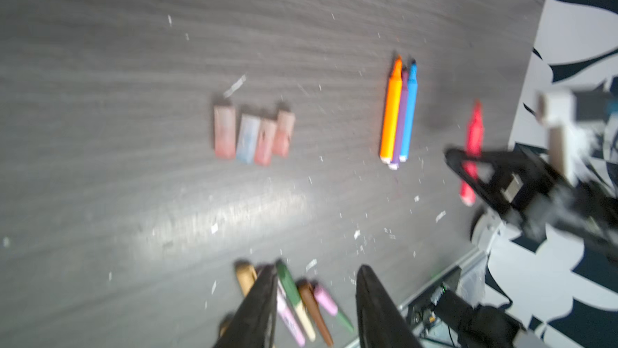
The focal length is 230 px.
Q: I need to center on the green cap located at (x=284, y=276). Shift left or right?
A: left
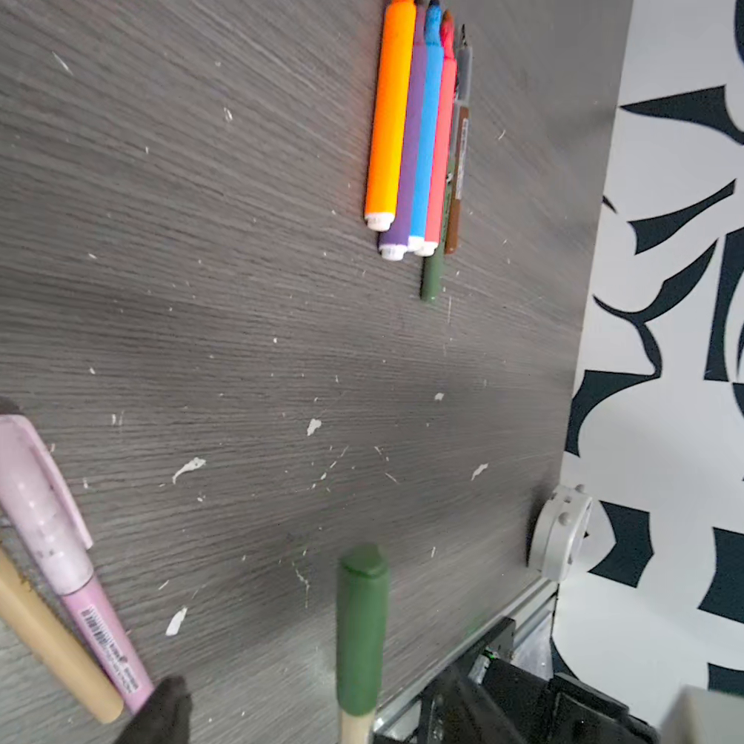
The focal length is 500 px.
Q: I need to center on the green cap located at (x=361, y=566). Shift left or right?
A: right
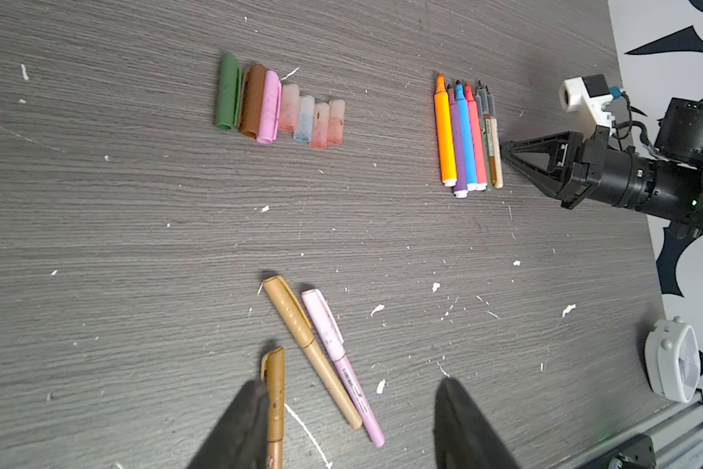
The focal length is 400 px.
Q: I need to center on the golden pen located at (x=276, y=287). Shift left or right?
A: left
